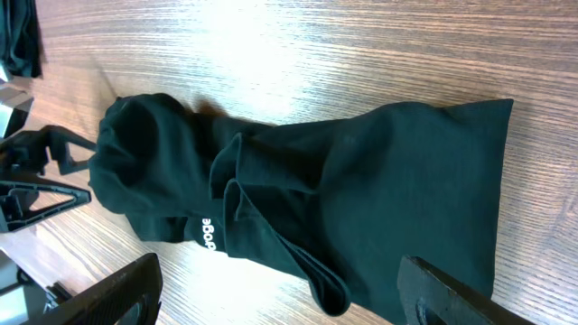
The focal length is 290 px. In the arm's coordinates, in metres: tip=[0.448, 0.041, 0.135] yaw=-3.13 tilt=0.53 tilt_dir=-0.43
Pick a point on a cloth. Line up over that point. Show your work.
Cloth: at (330, 197)
Spot straight below the gripper: (374, 176)
Error right in the picture: about -0.031 m
Error up in the picture: about -0.021 m
Picture right, in the arm's axes = (cos(yaw), sin(yaw)) = (cos(-3.13), sin(-3.13)) = (-1.000, -0.012)
Picture up, in the arm's axes = (-sin(yaw), cos(yaw)) = (0.012, -1.000)
Move = error right * picture right + error up * picture up = -0.031 * (-1.000, -0.012) + (-0.021) * (0.012, -1.000) = (0.031, 0.021) m
Target = tip + move = (0.448, 0.041) + (0.031, 0.021) = (0.479, 0.062) m
Distance to move = sqrt(0.031^2 + 0.021^2) = 0.037 m
Already lined up (within 0.02 m)? 0.037 >= 0.02, so no
